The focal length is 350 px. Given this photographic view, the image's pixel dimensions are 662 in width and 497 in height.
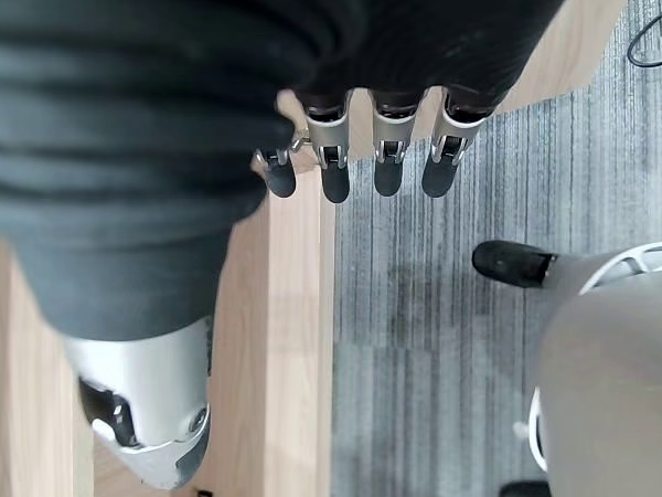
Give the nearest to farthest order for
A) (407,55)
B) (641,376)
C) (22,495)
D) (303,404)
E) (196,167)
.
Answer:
(196,167) < (407,55) < (641,376) < (22,495) < (303,404)

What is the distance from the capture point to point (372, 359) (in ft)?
2.168

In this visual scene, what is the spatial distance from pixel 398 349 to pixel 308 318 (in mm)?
177

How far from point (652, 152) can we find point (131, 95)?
70.0 cm

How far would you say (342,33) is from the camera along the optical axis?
0.063 metres

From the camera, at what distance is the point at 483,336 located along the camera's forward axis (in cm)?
58.9

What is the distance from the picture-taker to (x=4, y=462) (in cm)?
35.6

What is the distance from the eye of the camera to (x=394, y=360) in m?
0.643

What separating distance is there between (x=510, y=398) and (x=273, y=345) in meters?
0.419

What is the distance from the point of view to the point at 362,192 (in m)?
0.705

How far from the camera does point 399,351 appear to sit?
64.1 centimetres

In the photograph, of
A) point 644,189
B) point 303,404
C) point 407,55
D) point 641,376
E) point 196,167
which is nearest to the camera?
point 196,167

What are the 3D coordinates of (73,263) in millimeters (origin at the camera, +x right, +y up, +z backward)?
(-32, -2, -43)

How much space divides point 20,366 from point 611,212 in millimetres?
791

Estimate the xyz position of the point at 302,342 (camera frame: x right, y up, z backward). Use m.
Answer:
(-0.052, -0.179, -0.651)

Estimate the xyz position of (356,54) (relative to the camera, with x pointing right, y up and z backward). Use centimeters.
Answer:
(0.5, 3.8, -7.2)

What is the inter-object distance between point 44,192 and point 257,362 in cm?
68.9

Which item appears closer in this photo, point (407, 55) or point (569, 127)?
point (407, 55)

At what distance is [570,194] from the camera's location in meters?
0.561

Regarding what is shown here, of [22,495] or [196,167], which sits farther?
[22,495]

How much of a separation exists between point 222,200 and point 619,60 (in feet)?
2.401

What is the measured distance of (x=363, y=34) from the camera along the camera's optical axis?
65 millimetres
